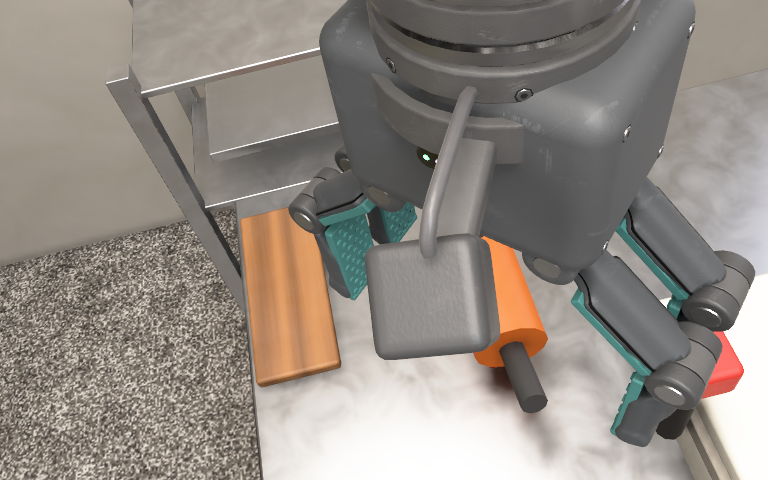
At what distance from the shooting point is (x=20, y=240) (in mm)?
2070

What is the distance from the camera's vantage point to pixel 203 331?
6.244 feet

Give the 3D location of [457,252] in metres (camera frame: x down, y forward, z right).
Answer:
(0.002, 0.141, 0.014)

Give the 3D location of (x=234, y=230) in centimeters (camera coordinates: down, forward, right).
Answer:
(-2.8, 209.1, -43.6)

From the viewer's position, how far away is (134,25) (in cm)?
101.3

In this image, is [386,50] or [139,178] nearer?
[386,50]

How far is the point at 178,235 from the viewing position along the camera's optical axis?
211.1 centimetres

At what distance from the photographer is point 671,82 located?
0.18m

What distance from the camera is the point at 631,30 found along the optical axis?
0.521 ft

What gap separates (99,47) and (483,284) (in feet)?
5.55

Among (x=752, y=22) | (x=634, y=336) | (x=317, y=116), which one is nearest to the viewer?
(x=634, y=336)

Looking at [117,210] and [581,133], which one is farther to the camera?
[117,210]

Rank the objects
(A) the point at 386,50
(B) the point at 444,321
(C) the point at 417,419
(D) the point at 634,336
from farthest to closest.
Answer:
(C) the point at 417,419 → (D) the point at 634,336 → (A) the point at 386,50 → (B) the point at 444,321

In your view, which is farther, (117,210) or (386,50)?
(117,210)

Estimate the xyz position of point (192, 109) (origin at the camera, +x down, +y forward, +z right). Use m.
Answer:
(-0.228, 1.256, -0.335)

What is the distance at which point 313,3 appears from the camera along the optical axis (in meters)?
0.98

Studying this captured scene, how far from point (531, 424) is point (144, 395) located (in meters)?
1.32

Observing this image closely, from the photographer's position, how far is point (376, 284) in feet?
0.48

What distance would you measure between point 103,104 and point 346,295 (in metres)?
1.64

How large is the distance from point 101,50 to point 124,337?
755 millimetres

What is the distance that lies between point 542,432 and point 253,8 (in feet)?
2.21

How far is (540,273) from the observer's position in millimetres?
202

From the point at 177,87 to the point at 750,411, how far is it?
0.75 meters
